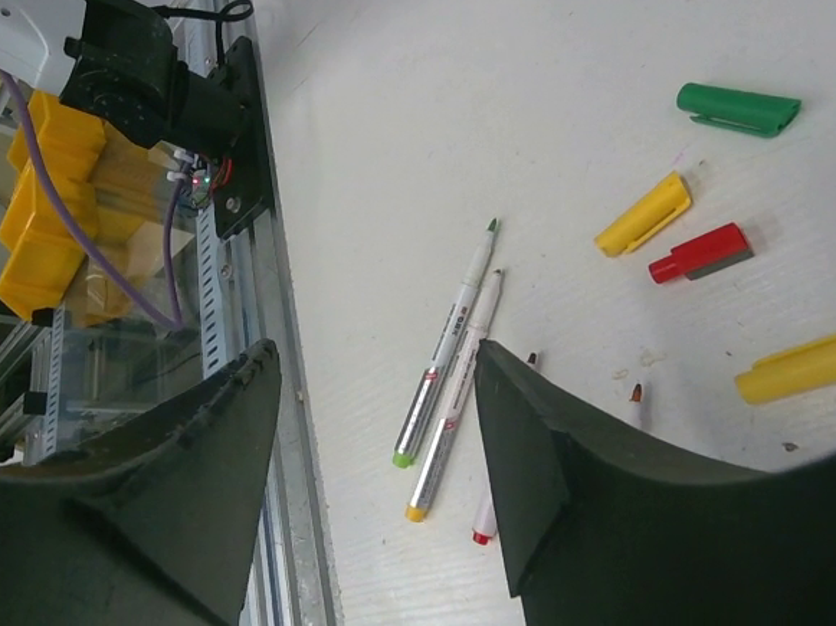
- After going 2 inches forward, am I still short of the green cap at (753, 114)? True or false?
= True
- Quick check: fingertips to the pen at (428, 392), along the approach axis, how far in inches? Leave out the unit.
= 2.3
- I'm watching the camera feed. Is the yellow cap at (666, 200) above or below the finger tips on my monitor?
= Above
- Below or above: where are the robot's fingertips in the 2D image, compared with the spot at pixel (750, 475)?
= Above
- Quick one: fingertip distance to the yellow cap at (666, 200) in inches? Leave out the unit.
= 5.7
